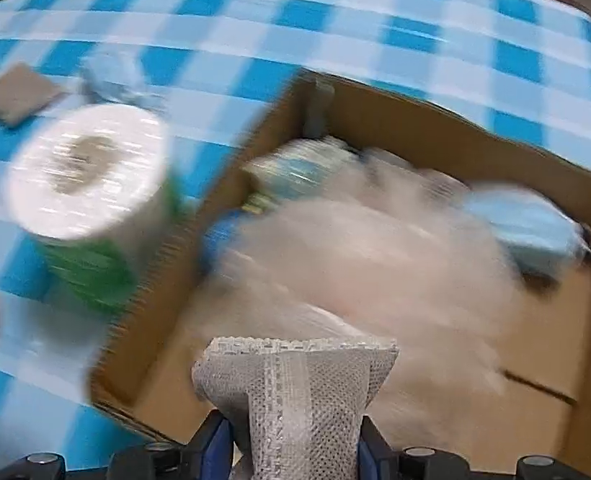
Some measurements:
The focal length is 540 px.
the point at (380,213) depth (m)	0.236
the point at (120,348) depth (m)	0.260
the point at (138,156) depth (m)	0.281
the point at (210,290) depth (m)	0.322
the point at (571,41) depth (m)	0.501
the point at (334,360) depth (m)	0.141
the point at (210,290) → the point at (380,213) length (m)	0.131
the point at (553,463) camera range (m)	0.091
